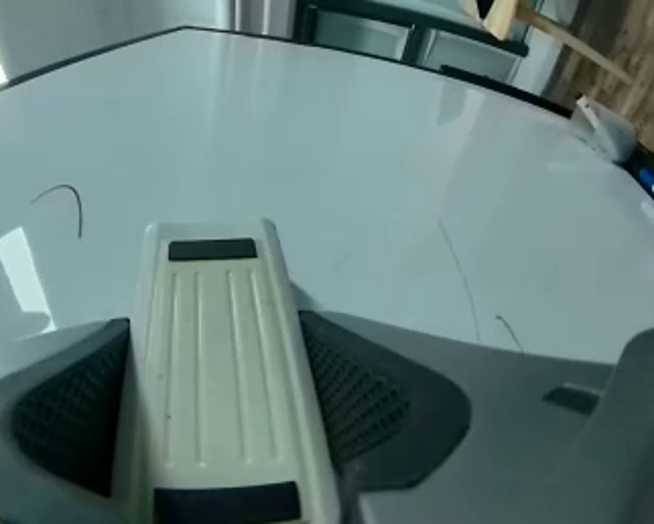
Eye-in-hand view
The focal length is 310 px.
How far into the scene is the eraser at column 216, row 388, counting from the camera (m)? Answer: 0.077
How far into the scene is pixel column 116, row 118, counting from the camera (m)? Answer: 0.191
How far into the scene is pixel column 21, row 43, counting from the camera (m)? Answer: 0.931
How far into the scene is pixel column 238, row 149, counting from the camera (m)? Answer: 0.203
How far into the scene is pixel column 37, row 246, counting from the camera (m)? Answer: 0.102
